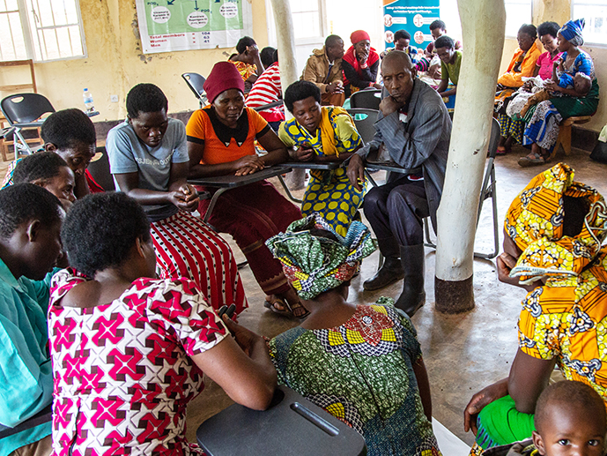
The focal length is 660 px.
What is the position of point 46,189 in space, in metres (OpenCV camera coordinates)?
(-0.93, -0.14, 2.54)

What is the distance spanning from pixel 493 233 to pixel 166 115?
97.6 inches

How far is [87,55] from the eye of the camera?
9.77 metres

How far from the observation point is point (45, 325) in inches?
85.2

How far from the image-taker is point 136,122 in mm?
3560

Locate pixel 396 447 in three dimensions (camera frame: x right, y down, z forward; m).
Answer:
(0.27, 0.63, 1.85)

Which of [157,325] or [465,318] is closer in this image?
[157,325]

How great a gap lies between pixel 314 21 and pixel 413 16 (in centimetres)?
186

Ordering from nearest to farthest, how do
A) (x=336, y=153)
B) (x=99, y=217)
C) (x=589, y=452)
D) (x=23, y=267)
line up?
(x=589, y=452) < (x=99, y=217) < (x=23, y=267) < (x=336, y=153)

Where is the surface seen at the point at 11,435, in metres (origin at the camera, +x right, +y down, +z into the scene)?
(-0.78, 0.56, 1.87)

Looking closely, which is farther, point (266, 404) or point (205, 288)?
point (205, 288)

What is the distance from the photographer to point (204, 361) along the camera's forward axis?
1.46m

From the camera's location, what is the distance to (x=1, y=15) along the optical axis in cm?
940

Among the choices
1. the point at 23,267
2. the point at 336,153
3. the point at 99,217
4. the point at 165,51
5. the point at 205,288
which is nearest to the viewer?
the point at 99,217

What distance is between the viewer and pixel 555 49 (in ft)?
23.0

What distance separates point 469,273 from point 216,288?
1.45 m

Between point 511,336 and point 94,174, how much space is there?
254 centimetres

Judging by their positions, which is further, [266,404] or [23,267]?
[23,267]

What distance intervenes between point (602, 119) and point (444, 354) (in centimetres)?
483

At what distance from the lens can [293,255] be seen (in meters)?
1.91

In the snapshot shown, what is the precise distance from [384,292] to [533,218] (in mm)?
2655

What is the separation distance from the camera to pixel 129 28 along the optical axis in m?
9.86

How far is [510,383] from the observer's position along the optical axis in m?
1.77
